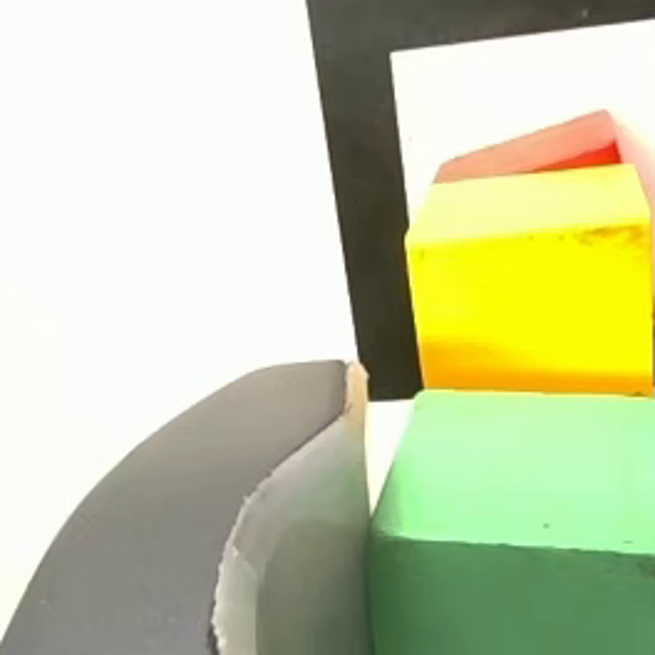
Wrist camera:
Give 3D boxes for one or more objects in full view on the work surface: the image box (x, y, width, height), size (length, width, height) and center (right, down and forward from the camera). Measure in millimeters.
yellow cube: [407, 164, 248, 230]; [40, 32, 81]; [42, -18, 202] mm

